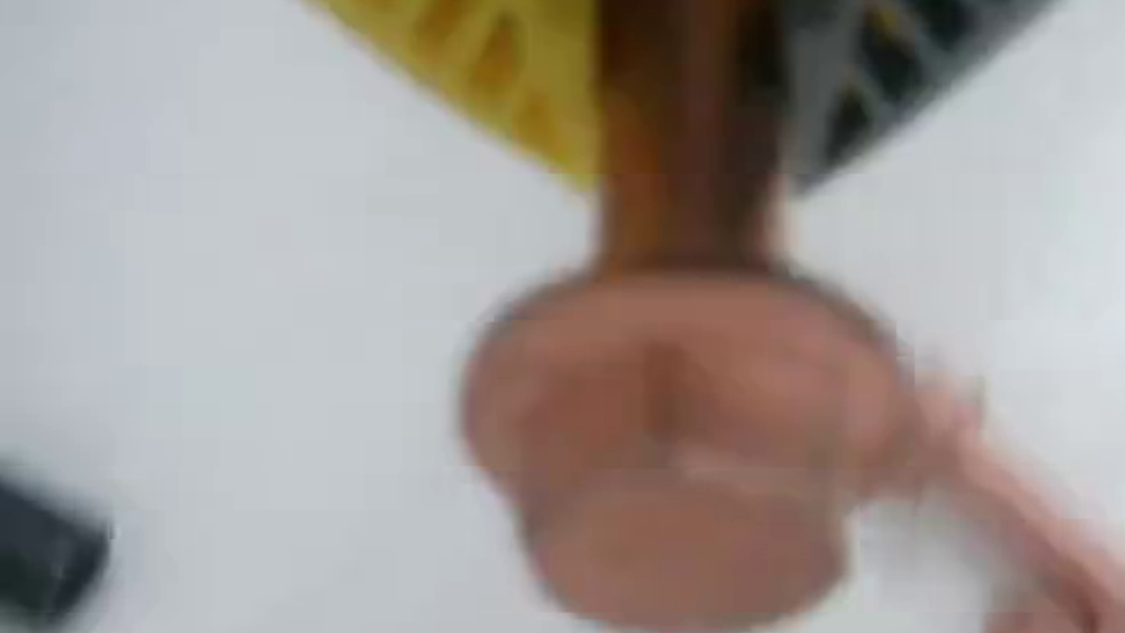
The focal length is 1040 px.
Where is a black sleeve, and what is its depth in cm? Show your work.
Position in the image: (37, 542)
Endpoints: (56, 494), (56, 631)
Size in the image = 631 − 494 = 137 px
Physical size ≈ 4.0 cm
Depth = focal length × physical size / size in the image = 1040 × 4.0 / 137 = 30.4 cm
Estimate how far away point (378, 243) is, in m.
0.313
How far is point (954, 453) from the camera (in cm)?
29.1
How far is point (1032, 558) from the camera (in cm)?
28.9
